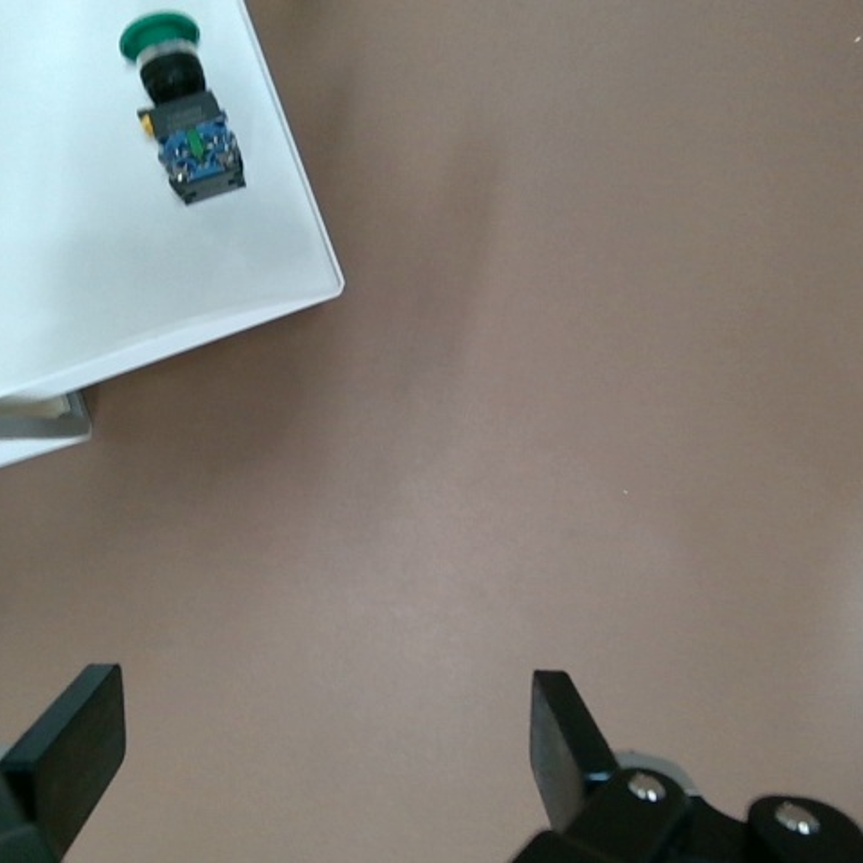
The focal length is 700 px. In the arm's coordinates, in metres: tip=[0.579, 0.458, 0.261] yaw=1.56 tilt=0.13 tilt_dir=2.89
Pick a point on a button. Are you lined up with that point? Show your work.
Button: at (182, 108)
Spot straight below the gripper: (346, 534)
Gap right in the picture: about -0.073 m
Gap up in the picture: about 0.212 m
Picture right, in the arm's axes = (cos(yaw), sin(yaw)) = (cos(1.56), sin(1.56)) = (0.011, 1.000)
Picture up, in the arm's axes = (-sin(yaw), cos(yaw)) = (-1.000, 0.011)
Move = gap right * picture right + gap up * picture up = -0.073 * (0.011, 1.000) + 0.212 * (-1.000, 0.011) = (-0.213, -0.071) m
Goal = tip + move = (0.579, 0.458) + (-0.213, -0.071) = (0.366, 0.387) m
Distance to move = sqrt((-0.213)^2 + (-0.071)^2) = 0.225 m
Lined up (within 0.02 m)? 0.225 >= 0.02, so no
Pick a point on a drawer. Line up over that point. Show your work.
Drawer: at (36, 252)
Spot straight below the gripper: (346, 534)
Gap right in the picture: about -0.152 m
Gap up in the picture: about 0.152 m
Picture right, in the arm's axes = (cos(yaw), sin(yaw)) = (cos(1.56), sin(1.56)) = (0.011, 1.000)
Picture up, in the arm's axes = (-sin(yaw), cos(yaw)) = (-1.000, 0.011)
Move = gap right * picture right + gap up * picture up = -0.152 * (0.011, 1.000) + 0.152 * (-1.000, 0.011) = (-0.154, -0.150) m
Goal = tip + move = (0.579, 0.458) + (-0.154, -0.150) = (0.425, 0.308) m
Distance to move = sqrt((-0.154)^2 + (-0.150)^2) = 0.215 m
Lined up already (within 0.02 m)? 0.215 >= 0.02, so no
